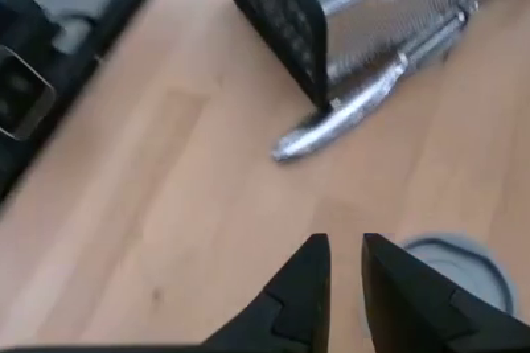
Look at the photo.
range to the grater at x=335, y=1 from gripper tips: 152 mm
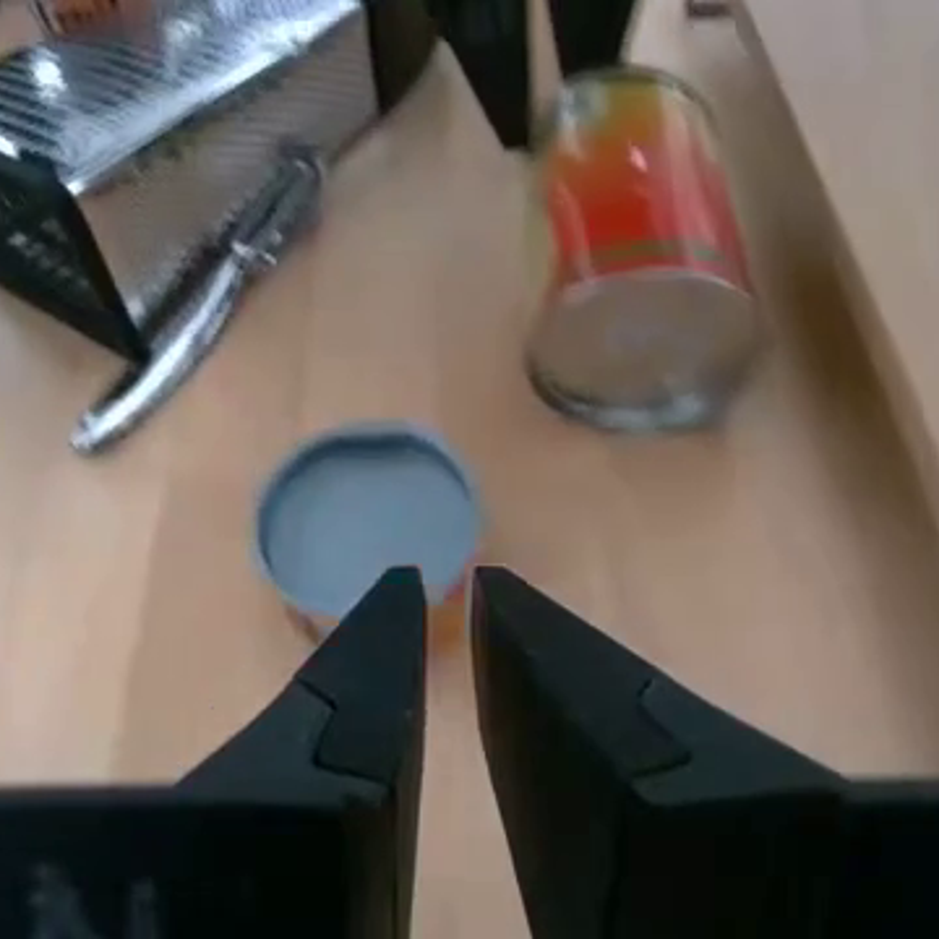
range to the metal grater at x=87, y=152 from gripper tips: 246 mm
